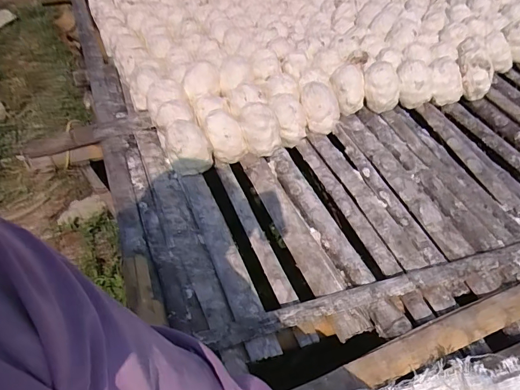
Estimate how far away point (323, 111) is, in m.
0.894
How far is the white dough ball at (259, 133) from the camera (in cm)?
87.1
